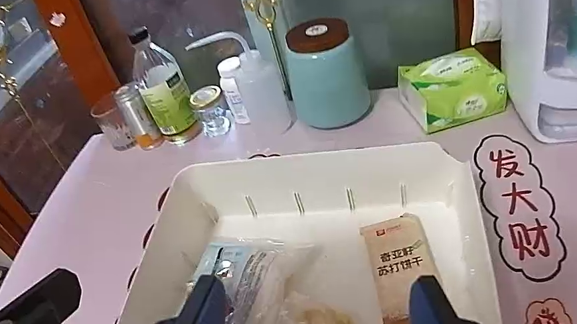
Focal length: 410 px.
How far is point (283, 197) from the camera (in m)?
0.47
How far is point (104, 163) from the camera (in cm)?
66.9
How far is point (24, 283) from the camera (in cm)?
49.4
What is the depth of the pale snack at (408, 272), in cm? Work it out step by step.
Physical span ≈ 6.2 cm
Edge pixels: (374, 280), (435, 266)
Apparent span = √((435 − 374)² + (280 − 266)²) = 63 px
Distance = focal length × physical span / apparent span = 410 × 6.2 / 63 = 40.3 cm
